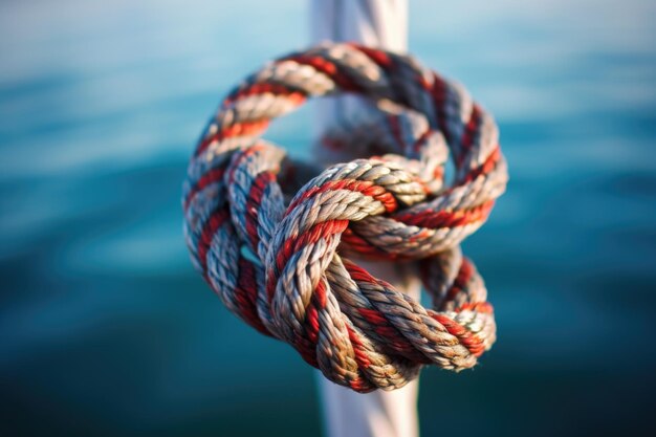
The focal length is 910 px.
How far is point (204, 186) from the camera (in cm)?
38.5
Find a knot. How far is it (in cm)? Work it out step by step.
Pixel: (350, 217)
Edges: (284, 57), (416, 374)
Apparent span = √((416 − 284)² + (374 − 57)²) = 343 px
Real span ≈ 14.0 cm
Distance from the camera = focal length × real span ÷ apparent span = 910 × 14.0 ÷ 343 = 37.1 cm
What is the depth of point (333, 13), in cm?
41.1
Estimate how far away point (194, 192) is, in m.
0.387
